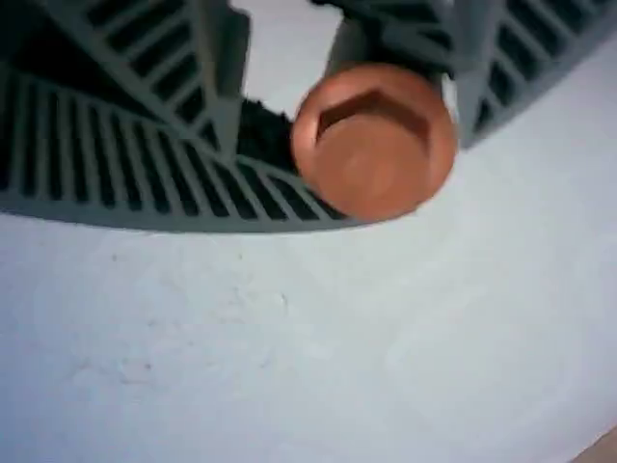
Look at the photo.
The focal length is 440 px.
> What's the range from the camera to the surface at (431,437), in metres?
0.226 m
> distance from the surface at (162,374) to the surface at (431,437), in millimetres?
143 mm
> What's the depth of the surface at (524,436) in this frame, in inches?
9.0 in
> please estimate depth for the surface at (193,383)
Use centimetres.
23.1 cm
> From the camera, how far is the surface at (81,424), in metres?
0.221 m
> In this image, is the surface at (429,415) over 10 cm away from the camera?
yes
